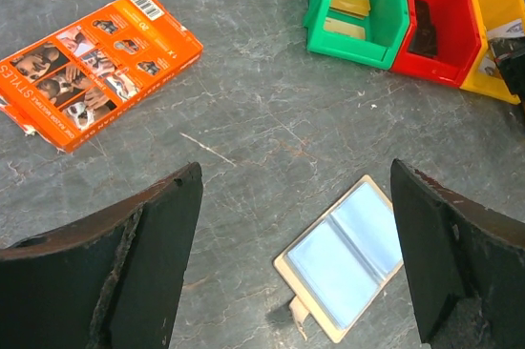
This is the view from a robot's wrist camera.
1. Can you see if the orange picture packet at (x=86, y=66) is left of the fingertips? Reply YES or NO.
YES
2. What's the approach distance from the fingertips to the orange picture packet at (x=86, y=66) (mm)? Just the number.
198
